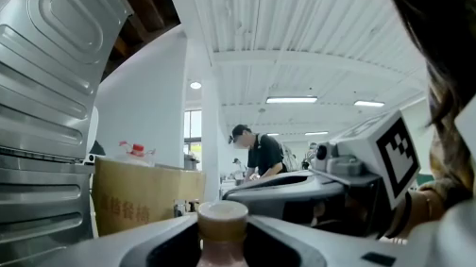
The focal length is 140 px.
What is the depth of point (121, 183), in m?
0.588
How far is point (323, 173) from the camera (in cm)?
13.7
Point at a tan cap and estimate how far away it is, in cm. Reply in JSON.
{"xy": [222, 221], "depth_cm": 8.8}
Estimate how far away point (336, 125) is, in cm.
417.7
